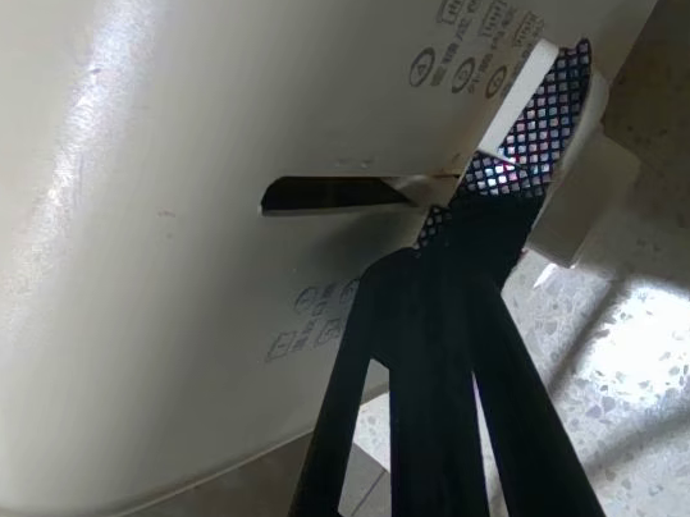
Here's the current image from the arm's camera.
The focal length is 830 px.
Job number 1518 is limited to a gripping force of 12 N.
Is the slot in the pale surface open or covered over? The slot is open, with a dark space showing inside it.
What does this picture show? A black gripper with mesh-patterned tips reaches beside a glossy off-white surface with printed symbols, with a speckled floor-like surface at the right.
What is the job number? Job number 1518
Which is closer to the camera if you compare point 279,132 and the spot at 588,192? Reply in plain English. Point 279,132 sits closer.
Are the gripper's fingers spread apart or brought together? The gripper looks closed or nearly closed, with its fingers brought together at the tips.
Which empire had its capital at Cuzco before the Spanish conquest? The Inca Empire had its capital at Cuzco.
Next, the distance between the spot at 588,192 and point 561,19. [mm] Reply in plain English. Roughly 48 millimetres in a straight line.
